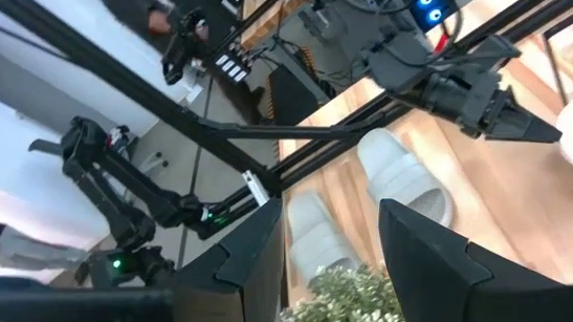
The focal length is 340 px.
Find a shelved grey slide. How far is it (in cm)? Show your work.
Location: (322, 250)
Endpoints: (290, 252), (336, 225)
Apparent span = sqrt((336 - 290)^2 + (252 - 225)^2) = 53 px
True span ≈ 9.2 cm
Distance from the camera = focal length * true span / apparent span = 340 * 9.2 / 53 = 59.0 cm
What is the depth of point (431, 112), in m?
0.43
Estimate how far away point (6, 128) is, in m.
3.35
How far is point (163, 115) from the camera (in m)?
0.62
